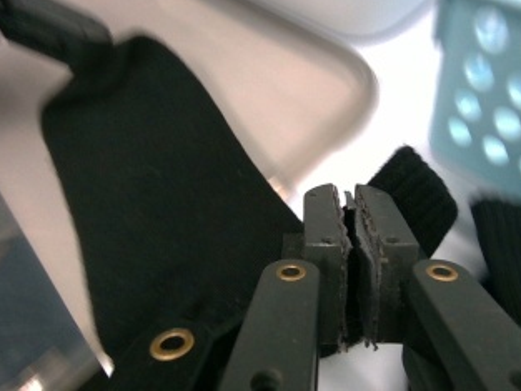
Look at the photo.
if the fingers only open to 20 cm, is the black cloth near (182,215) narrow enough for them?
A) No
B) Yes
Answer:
B)
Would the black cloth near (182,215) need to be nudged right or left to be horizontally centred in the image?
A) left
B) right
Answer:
B)
